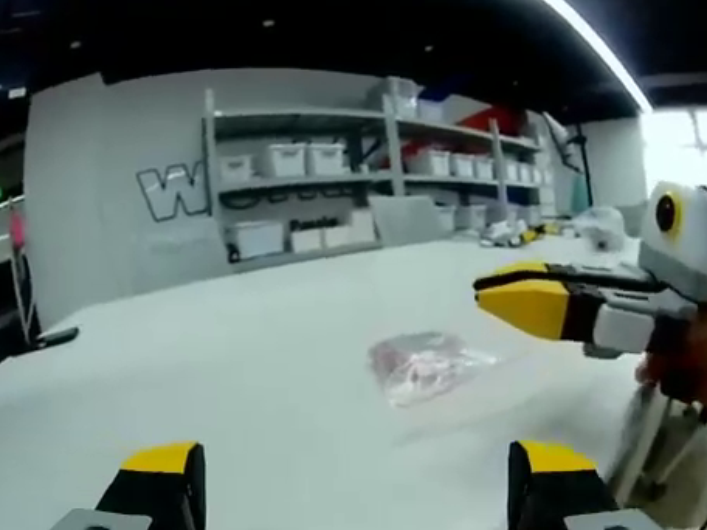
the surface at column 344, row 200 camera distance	11 ft
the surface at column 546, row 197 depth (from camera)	13 ft
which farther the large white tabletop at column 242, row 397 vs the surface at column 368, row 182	The surface at column 368, row 182
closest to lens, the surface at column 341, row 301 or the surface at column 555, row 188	The surface at column 341, row 301
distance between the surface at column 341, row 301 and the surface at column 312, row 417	1 ft
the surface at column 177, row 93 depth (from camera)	8 ft
